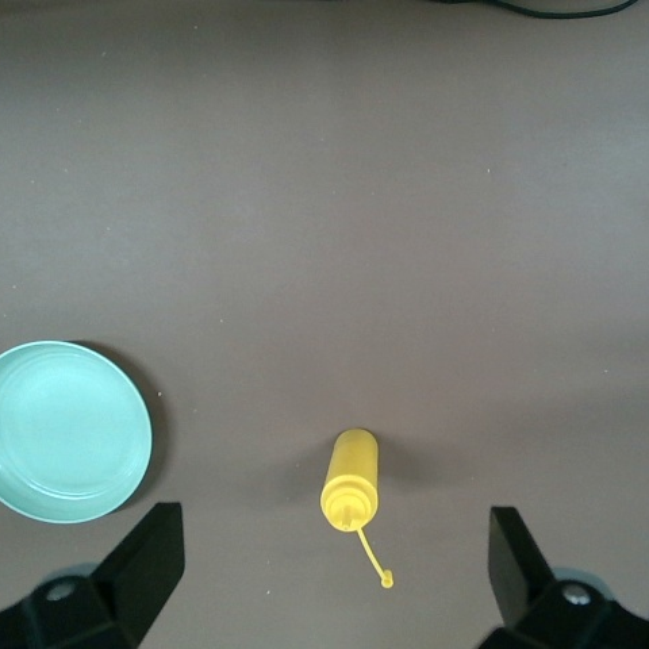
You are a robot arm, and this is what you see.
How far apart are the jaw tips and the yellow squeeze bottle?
The distance separating the yellow squeeze bottle from the fingertips is 27.2 centimeters.
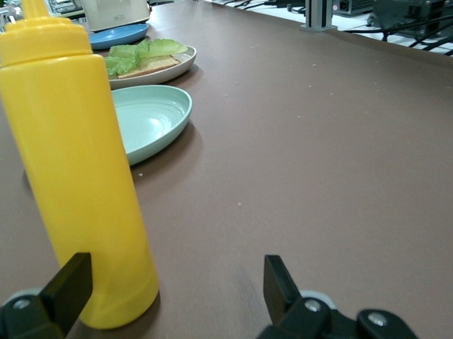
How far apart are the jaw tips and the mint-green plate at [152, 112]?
The distance separating the mint-green plate at [152, 112] from the fingertips is 27.0 centimeters.
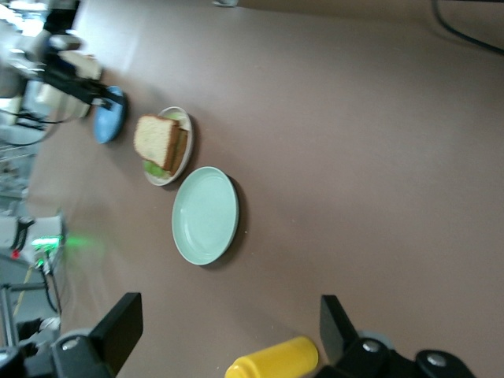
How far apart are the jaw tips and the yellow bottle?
The distance separating the yellow bottle from the fingertips is 28.4 centimeters.
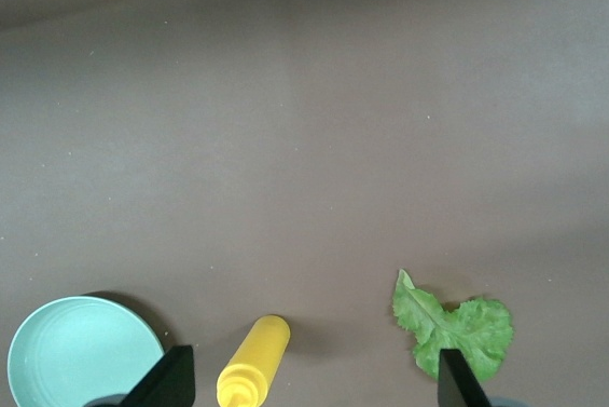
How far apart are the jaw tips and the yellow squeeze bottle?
The distance separating the yellow squeeze bottle from the fingertips is 25.0 centimeters.
